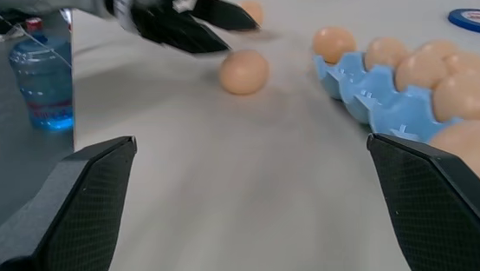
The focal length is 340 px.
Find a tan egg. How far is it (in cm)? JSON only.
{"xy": [385, 51], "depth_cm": 31.3}
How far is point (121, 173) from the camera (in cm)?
9.0
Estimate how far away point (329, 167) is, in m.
0.238
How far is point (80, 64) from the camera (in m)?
0.375
